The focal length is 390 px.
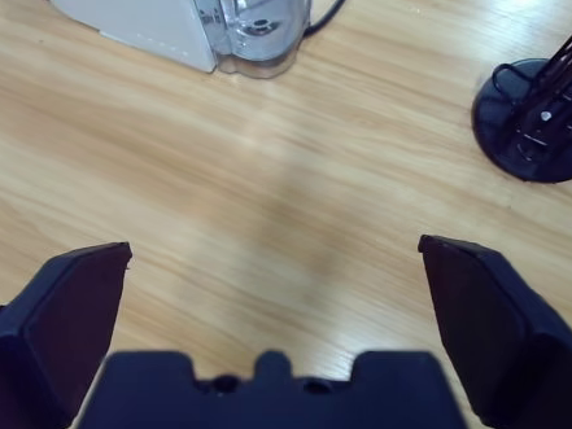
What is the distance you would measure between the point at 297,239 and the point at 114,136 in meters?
0.196

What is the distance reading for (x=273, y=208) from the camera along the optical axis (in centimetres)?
33.6

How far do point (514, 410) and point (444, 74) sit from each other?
0.341 metres

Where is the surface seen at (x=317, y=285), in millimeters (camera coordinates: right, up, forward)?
(26, -59, 313)

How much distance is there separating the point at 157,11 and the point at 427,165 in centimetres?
25.1

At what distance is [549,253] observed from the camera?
312 mm

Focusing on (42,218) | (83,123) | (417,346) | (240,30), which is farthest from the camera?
(83,123)

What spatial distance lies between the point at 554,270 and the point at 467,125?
0.455 ft

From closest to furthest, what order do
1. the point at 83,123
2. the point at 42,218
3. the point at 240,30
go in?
the point at 240,30, the point at 42,218, the point at 83,123

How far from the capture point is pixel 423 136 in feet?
1.139

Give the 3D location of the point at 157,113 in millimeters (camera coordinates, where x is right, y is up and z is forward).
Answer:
(-119, 93, 368)

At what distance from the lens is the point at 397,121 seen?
353mm

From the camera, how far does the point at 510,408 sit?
3.07 inches

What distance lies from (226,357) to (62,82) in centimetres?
30.7

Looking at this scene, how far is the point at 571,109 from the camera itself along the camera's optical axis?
33.4 centimetres

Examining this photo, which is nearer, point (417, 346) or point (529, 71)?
point (417, 346)

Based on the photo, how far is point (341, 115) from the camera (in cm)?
35.7

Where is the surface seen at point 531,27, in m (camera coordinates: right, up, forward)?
(0.218, 0.165, 0.371)

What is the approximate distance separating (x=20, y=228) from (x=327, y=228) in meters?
0.277

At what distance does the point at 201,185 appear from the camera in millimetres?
345

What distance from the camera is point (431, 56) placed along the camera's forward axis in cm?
36.8

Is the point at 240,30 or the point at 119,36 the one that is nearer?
the point at 240,30

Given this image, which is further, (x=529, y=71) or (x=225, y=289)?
(x=529, y=71)
